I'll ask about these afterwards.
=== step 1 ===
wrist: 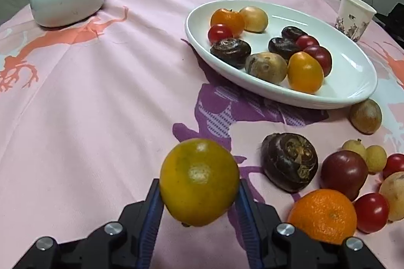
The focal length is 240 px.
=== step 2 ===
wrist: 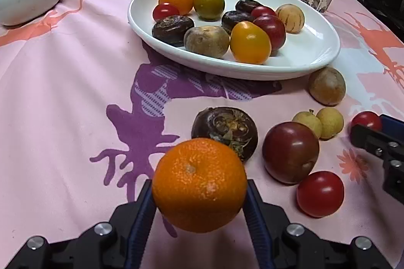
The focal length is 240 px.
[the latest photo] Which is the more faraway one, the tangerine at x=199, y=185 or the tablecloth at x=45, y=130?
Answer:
the tablecloth
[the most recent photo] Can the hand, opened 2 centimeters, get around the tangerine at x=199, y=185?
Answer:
no
